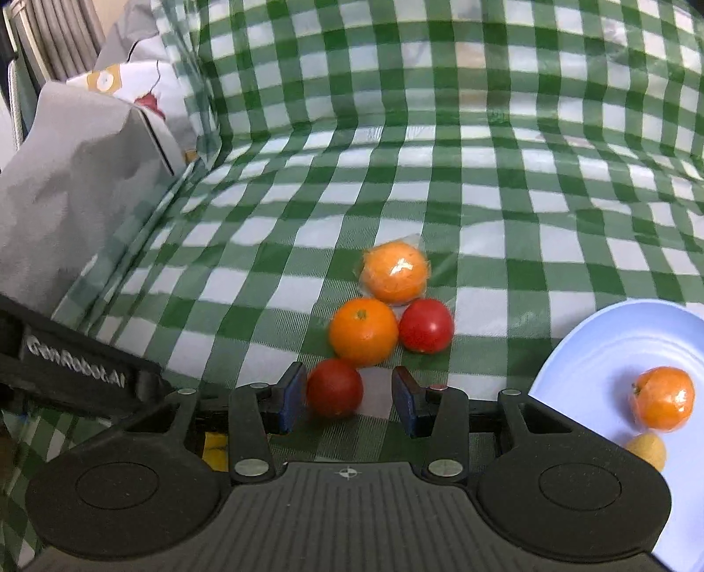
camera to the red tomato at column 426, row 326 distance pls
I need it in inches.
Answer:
About 6.7 inches from the camera.
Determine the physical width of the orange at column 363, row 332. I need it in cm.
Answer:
That'd be about 3.7 centimeters.
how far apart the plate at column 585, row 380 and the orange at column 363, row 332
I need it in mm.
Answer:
About 125 millimeters.
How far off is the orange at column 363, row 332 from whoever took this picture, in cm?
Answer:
17.0 centimeters, roughly.
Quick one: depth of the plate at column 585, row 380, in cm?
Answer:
It's about 13.7 centimeters away.
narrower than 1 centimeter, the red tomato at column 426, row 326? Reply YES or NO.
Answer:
NO
